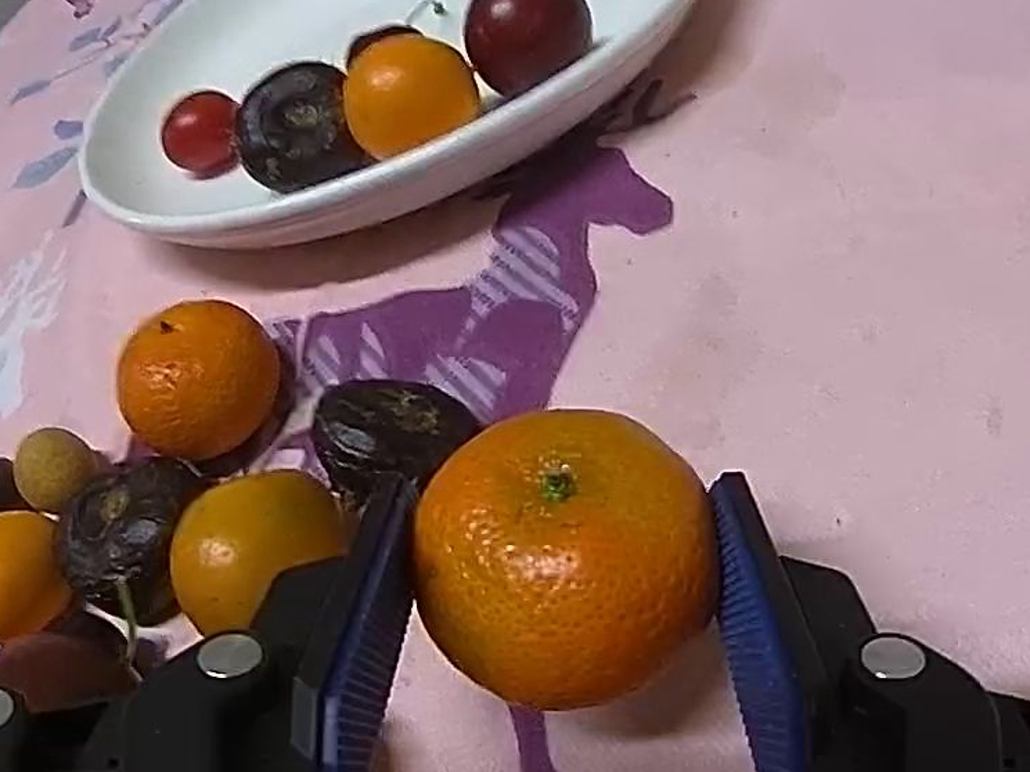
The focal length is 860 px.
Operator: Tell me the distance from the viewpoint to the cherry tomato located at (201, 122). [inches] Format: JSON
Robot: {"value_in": 11.0}
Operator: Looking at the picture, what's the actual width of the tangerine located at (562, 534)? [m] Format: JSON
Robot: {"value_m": 0.039}
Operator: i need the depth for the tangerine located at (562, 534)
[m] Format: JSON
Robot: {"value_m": 0.102}
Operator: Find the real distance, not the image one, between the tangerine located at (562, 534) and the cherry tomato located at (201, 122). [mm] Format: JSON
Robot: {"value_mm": 235}
